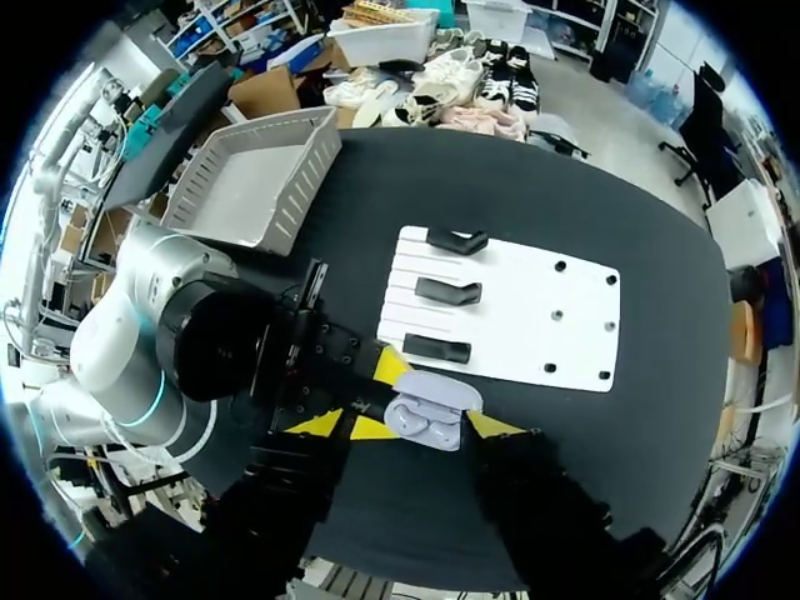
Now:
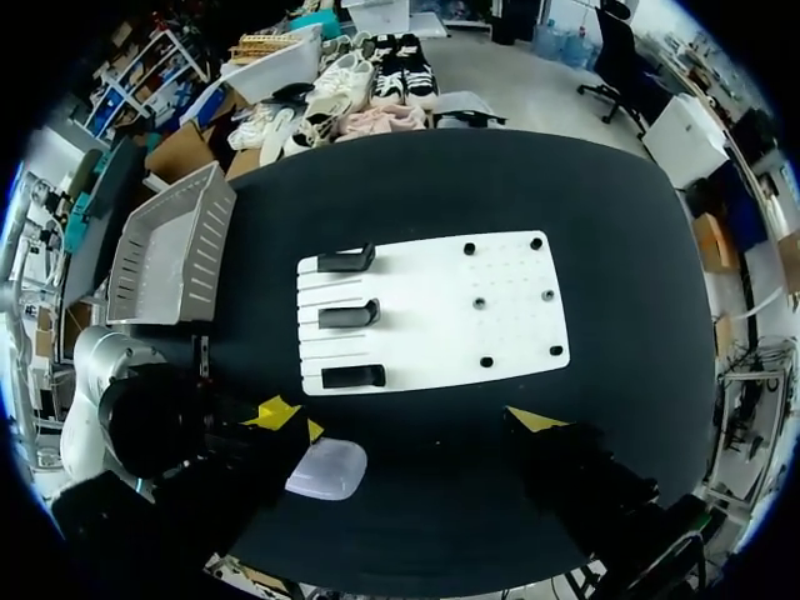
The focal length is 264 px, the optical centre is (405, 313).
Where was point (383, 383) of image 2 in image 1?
[465, 360]
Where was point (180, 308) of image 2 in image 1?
[265, 232]
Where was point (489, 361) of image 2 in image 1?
[552, 368]
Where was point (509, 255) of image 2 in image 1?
[588, 282]
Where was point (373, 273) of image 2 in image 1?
[473, 260]
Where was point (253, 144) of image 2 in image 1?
[349, 104]
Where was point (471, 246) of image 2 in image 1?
[563, 265]
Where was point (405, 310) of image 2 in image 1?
[494, 302]
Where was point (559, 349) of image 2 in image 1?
[607, 375]
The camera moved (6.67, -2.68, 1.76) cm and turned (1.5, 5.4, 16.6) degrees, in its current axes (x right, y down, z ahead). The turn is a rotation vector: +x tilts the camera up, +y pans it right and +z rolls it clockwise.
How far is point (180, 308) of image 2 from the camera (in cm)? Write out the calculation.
Same point in image 1: (265, 232)
Lens distortion: too large to triangulate
Depth by eye ≈ 23.9 cm
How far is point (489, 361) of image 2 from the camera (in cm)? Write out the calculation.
Same point in image 1: (552, 368)
Lens distortion: too large to triangulate
Depth by eye ≈ 25.4 cm
